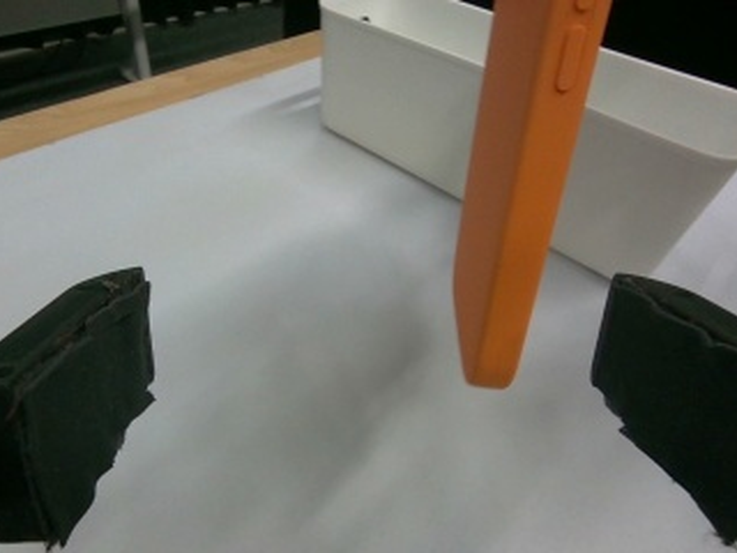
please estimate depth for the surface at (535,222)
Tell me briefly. From the lens, the surface at (535,222) is about 11.3 cm away.
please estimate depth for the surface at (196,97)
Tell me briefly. From the lens, the surface at (196,97) is about 42.4 cm away.
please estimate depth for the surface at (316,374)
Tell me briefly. From the lens, the surface at (316,374) is about 24.0 cm away.
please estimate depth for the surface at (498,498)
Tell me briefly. From the lens, the surface at (498,498) is about 21.1 cm away.
